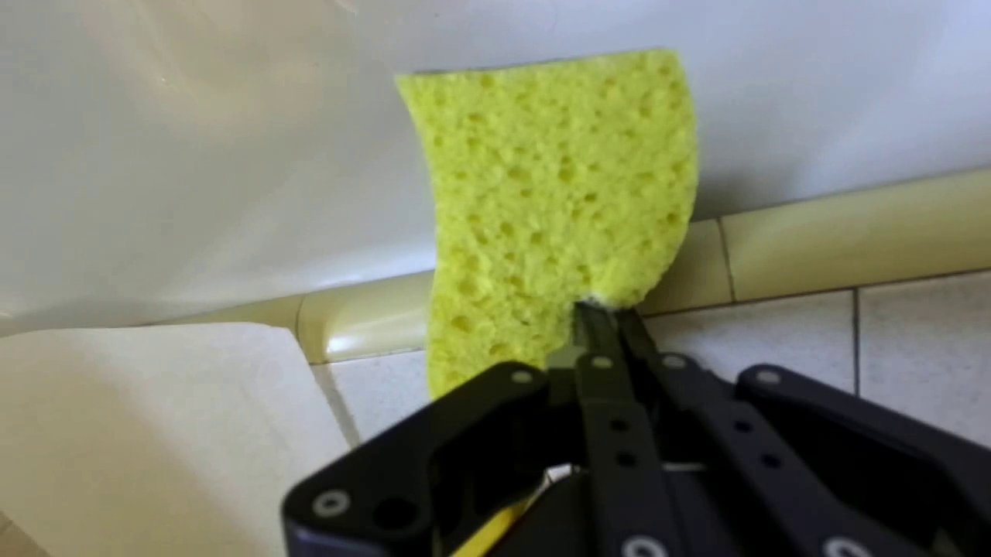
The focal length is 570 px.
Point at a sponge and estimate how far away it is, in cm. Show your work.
Position in the image: (550, 186)
Endpoints: (542, 63), (570, 335)
Span in the image = √((570 − 542)² + (335 − 63)²) = 273 px
Physical span ≈ 7.3 cm
Distance = focal length × physical span / span in the image = 570 × 7.3 / 273 = 15.2 cm
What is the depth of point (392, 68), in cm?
32.1
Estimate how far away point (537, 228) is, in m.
0.149
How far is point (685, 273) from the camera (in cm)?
17.0
